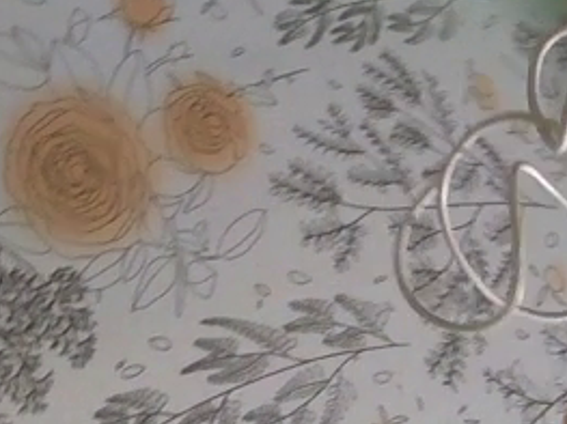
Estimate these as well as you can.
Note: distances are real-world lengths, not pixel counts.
The spot at (x=548, y=289) is how far from the spot at (x=417, y=302)?
Answer: Around 6.1 cm
How distant is the spot at (x=14, y=274) from the spot at (x=76, y=235)?
Answer: Around 1.9 cm
How far from the camera would you say the spot at (x=397, y=194) is?
Answer: Around 26.9 cm
